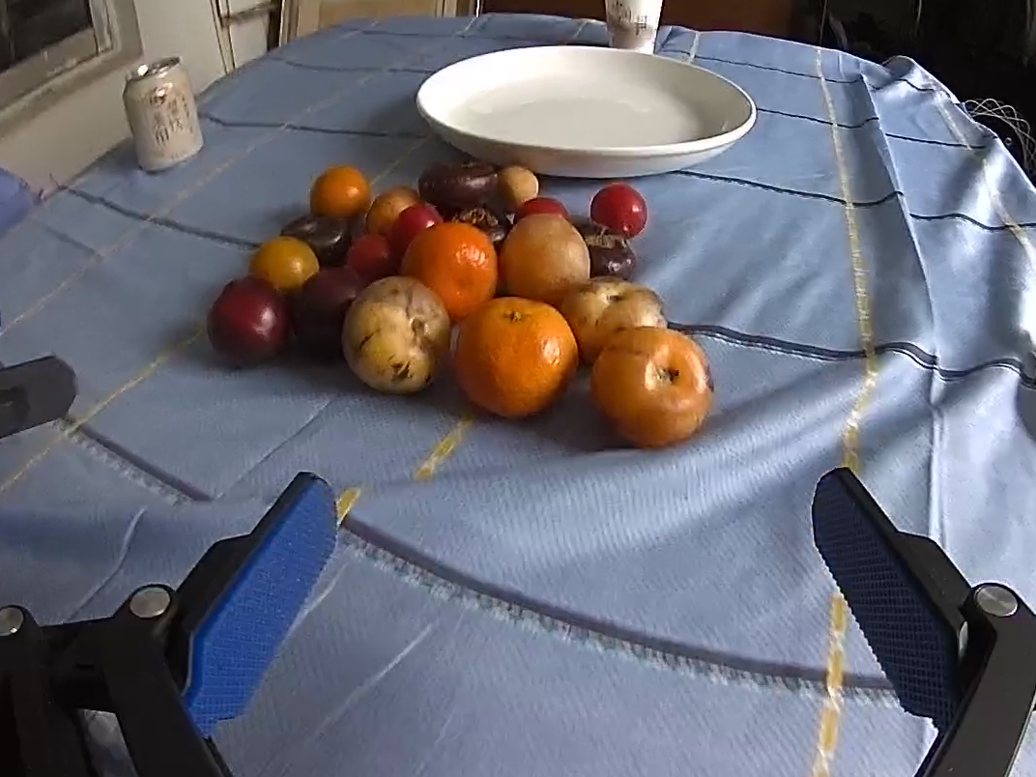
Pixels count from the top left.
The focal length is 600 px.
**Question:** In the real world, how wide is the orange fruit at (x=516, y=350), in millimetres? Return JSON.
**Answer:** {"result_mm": 46}

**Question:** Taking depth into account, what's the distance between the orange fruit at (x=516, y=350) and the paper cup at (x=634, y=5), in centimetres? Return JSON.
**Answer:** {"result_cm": 53.9}

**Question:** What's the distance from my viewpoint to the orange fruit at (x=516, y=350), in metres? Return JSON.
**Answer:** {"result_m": 0.213}

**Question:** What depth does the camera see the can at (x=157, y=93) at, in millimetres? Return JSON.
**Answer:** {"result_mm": 381}

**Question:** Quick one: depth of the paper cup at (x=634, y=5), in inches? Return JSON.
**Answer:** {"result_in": 23.9}

